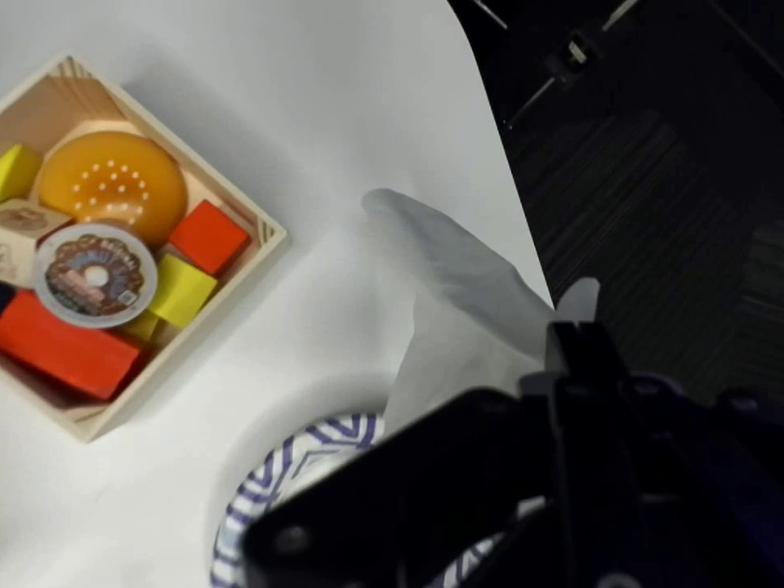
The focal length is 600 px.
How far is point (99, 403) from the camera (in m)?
0.29
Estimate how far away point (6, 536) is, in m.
0.31
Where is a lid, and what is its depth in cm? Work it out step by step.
Position in the image: (95, 264)
Edge pixels: (95, 223), (95, 327)
Span in pixels = 327 − 223 = 104 px
Physical span ≈ 4.8 cm
Depth = focal length × physical span ÷ span in pixels = 600 × 4.8 ÷ 104 = 27.7 cm
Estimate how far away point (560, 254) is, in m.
1.25
